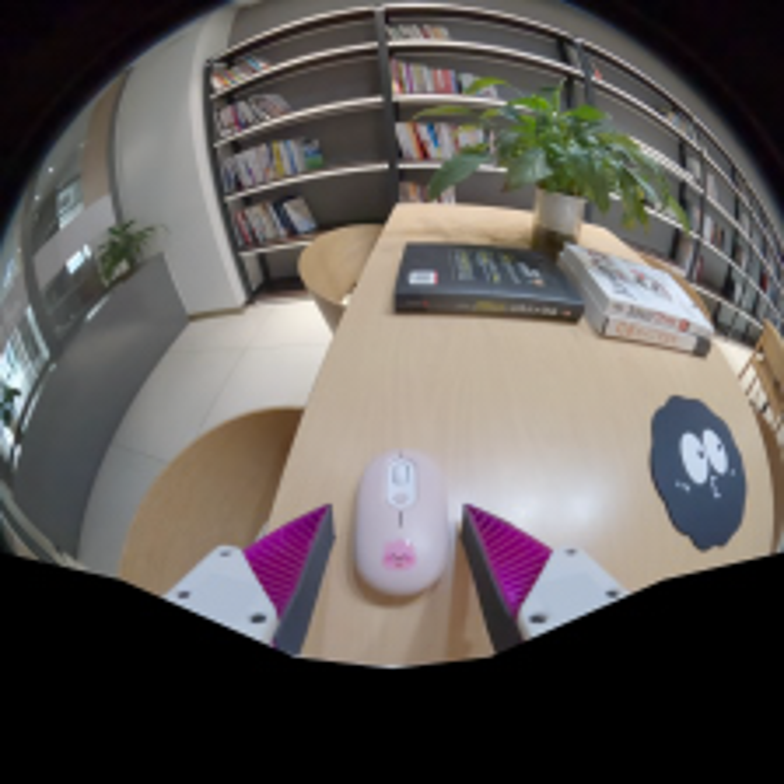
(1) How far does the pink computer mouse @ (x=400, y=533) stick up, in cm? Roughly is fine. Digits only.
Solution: 4
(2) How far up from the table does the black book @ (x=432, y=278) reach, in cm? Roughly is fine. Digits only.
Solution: 3
